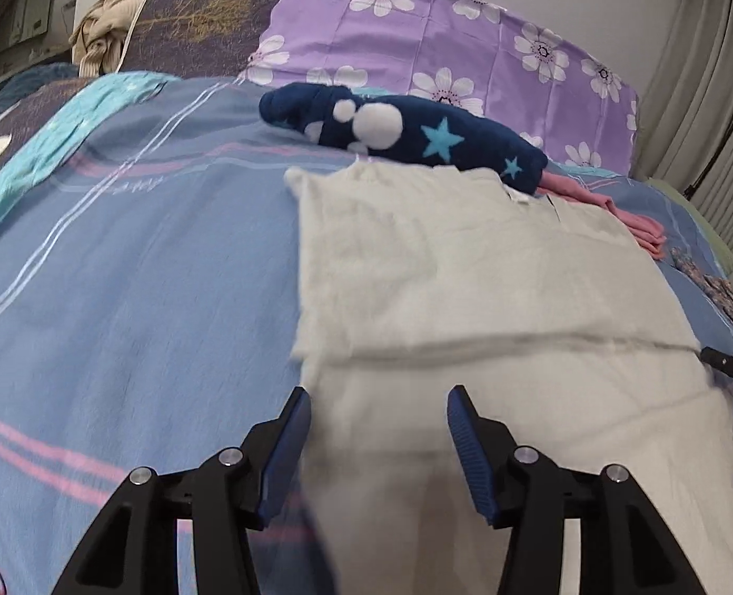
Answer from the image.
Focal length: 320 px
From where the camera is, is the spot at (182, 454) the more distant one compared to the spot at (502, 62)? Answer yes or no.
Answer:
No
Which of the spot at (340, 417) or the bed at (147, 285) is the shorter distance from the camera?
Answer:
The spot at (340, 417)
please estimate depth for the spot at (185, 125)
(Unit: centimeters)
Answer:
38.6 centimeters
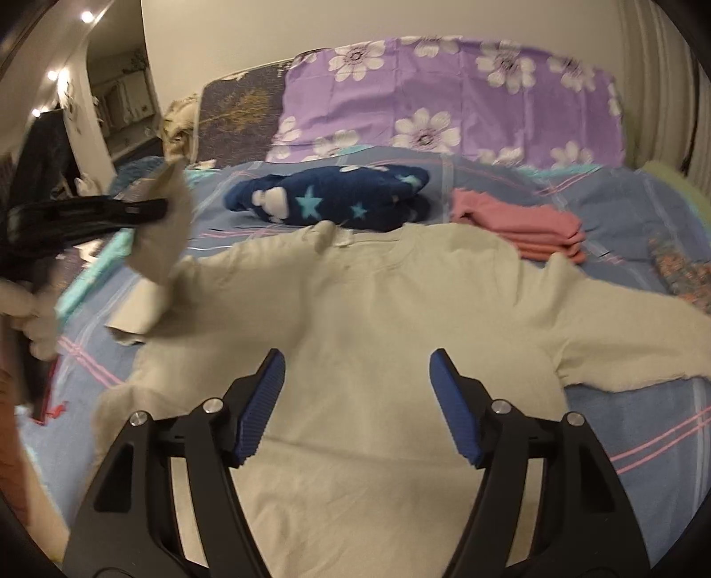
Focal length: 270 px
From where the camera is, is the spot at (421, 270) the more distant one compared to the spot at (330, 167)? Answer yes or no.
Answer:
No
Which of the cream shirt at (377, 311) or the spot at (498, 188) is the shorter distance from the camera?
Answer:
The cream shirt at (377, 311)
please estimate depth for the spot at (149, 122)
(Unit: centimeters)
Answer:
233.6 centimeters
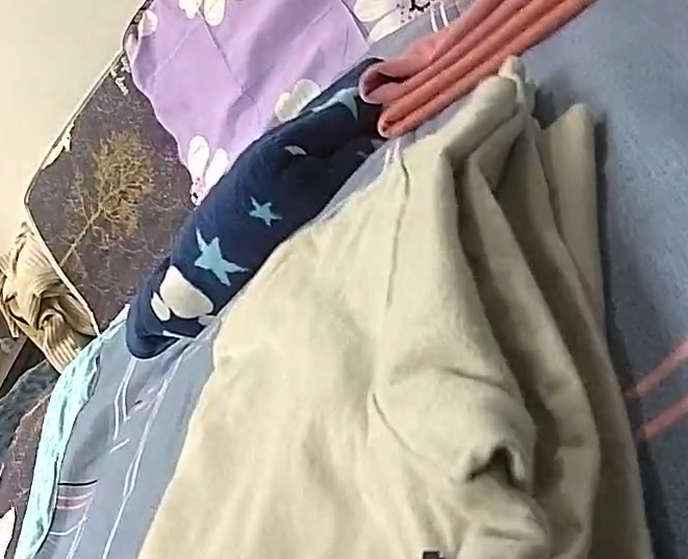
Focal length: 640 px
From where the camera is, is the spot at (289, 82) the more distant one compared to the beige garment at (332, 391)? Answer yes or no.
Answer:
Yes
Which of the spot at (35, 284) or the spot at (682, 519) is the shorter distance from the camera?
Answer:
The spot at (682, 519)
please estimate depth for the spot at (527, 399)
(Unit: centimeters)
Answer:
12.1 centimeters
